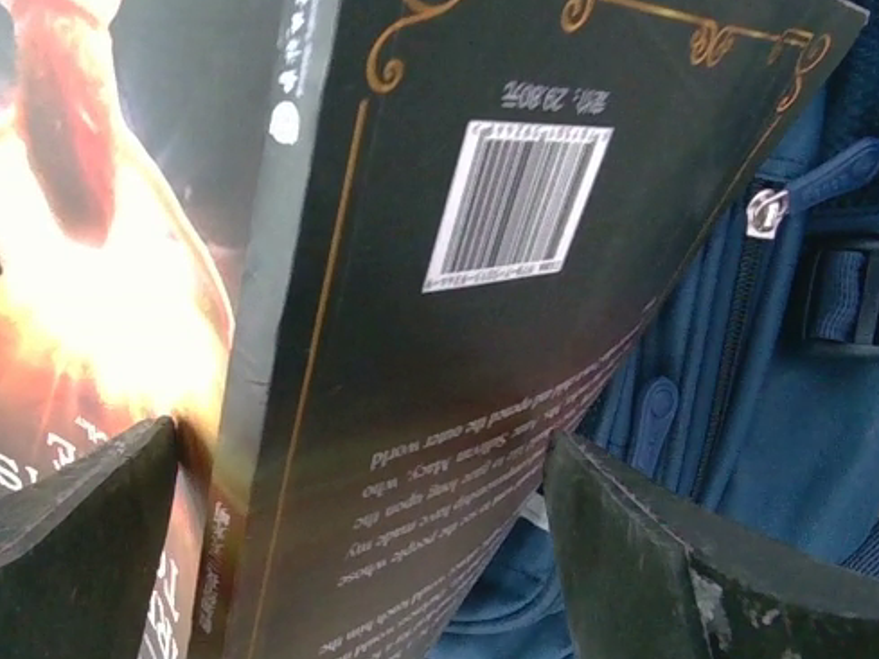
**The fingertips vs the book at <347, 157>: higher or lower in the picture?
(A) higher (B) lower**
B

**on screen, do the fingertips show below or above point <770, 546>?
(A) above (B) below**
A

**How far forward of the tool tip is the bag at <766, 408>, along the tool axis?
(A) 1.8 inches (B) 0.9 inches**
A

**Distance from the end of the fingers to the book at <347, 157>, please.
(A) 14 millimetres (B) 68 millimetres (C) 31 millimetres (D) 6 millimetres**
B

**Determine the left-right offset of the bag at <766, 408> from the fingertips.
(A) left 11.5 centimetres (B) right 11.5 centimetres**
B

